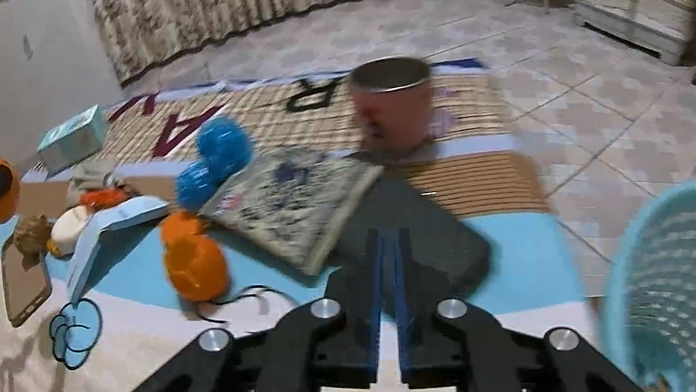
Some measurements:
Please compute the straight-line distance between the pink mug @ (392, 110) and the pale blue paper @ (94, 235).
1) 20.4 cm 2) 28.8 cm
2)

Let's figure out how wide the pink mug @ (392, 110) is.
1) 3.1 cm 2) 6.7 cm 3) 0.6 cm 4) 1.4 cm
2)

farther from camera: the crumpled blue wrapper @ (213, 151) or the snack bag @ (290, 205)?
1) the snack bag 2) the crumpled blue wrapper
2)

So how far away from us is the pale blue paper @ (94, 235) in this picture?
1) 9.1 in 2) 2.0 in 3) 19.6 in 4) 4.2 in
1)

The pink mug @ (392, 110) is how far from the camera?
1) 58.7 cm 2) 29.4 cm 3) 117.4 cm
2)

